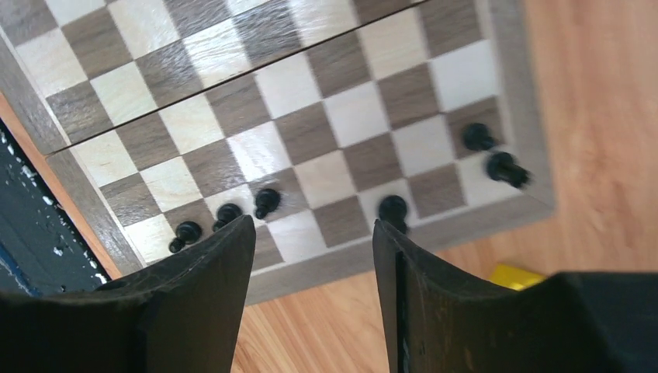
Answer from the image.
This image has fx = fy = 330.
1. which way to nudge the arm for the yellow block at 513,277, left or right
right
2. How much more must the gripper move forward for its fingers to be level with the yellow block at 513,277? (in centimetres)
1.6
